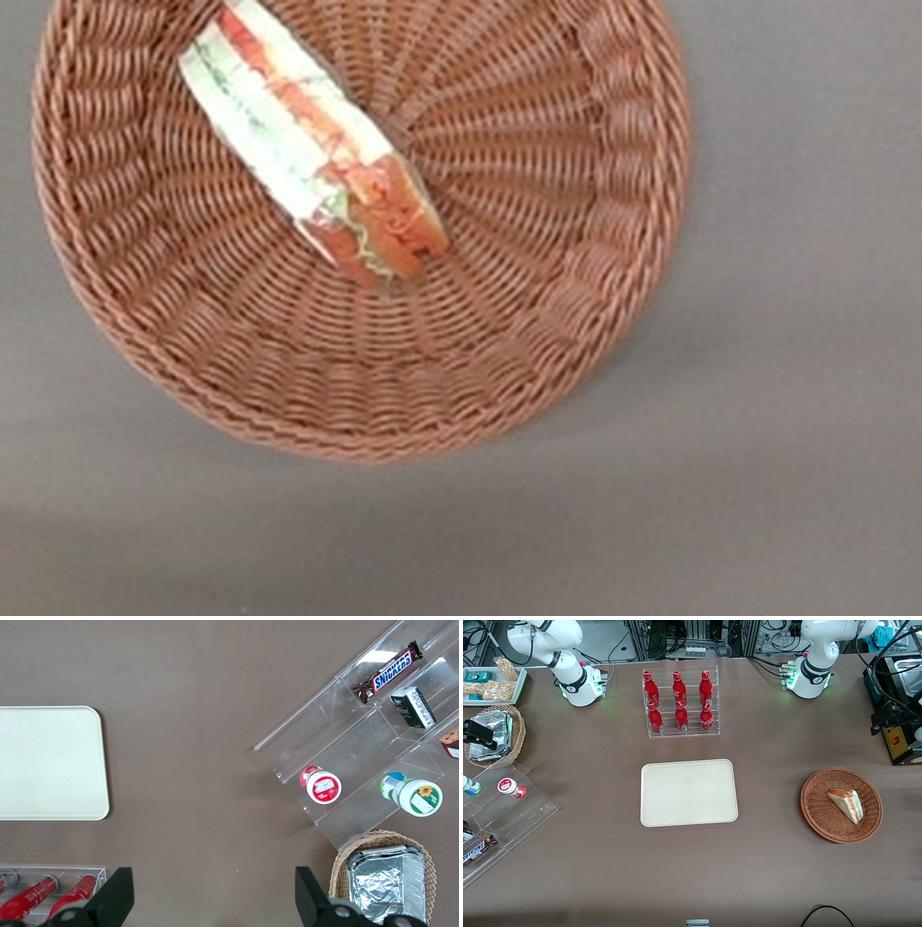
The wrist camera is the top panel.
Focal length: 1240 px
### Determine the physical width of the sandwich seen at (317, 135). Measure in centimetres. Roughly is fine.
5 centimetres.

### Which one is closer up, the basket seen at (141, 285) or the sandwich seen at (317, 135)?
The sandwich.

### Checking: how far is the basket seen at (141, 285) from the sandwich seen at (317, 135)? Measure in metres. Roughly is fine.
0.15 metres.

